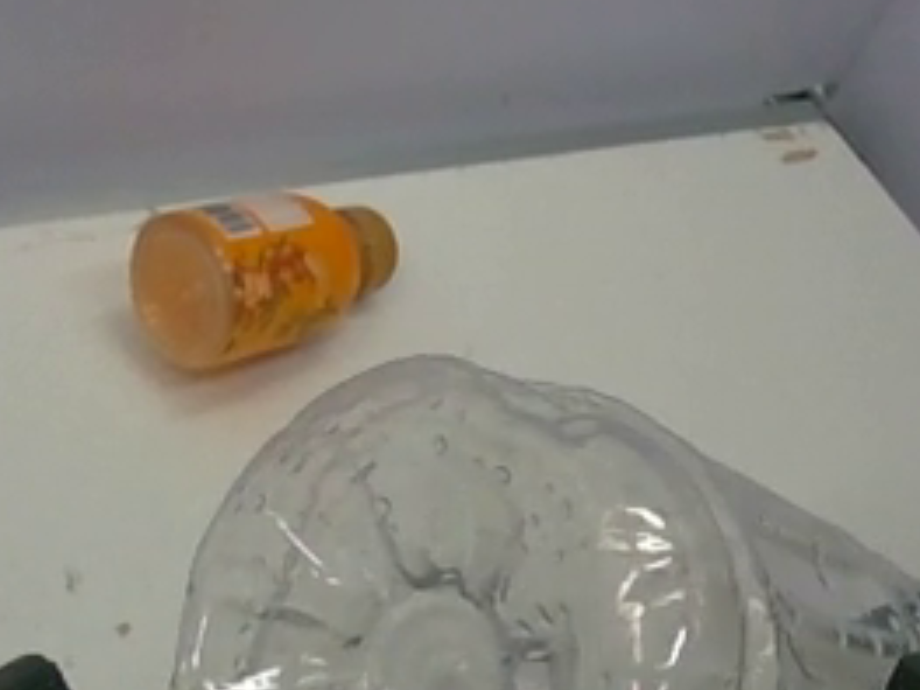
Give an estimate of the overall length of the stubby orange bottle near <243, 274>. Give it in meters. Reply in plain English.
At its longest, the stubby orange bottle near <243, 274> measures roughly 0.121 m.
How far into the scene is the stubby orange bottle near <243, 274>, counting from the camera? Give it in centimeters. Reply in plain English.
The camera is separated from the stubby orange bottle near <243, 274> by 53.1 cm.
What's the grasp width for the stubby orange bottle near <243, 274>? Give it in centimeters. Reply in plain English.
The true width of the stubby orange bottle near <243, 274> is 6.0 cm.
